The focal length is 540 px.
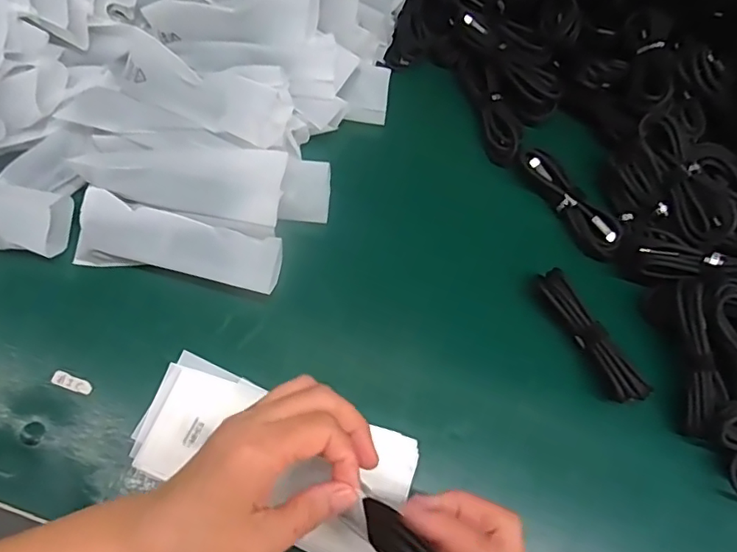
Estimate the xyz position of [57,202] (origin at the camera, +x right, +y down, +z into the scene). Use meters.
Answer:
(-0.230, -0.054, 0.394)

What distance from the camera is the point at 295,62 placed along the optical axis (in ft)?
1.428

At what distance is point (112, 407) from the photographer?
14.71 inches

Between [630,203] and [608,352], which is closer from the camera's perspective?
[608,352]

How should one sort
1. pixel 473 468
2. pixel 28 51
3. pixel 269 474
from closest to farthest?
pixel 269 474
pixel 473 468
pixel 28 51

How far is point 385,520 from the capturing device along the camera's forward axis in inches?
11.06

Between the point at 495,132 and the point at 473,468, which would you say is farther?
the point at 495,132

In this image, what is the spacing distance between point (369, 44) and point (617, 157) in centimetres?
23.1

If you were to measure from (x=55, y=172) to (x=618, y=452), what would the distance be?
480 millimetres

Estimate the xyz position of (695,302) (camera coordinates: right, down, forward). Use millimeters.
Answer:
(231, 19, 397)

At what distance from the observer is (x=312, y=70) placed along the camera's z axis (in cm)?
43.8

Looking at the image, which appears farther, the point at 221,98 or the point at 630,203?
the point at 630,203

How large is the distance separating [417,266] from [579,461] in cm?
19.4

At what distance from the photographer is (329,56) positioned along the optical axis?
0.447 metres

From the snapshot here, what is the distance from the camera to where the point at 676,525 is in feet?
1.255

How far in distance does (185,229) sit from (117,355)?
0.105 m

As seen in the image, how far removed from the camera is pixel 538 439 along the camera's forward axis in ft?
1.322

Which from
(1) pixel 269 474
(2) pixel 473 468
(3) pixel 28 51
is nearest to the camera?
(1) pixel 269 474

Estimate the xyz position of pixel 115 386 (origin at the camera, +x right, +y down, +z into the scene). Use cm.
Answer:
(-18.1, 7.9, 38.0)

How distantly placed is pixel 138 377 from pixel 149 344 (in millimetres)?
25

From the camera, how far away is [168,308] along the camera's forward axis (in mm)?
404

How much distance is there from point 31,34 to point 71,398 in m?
0.295

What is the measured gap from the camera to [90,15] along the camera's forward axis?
1.427ft
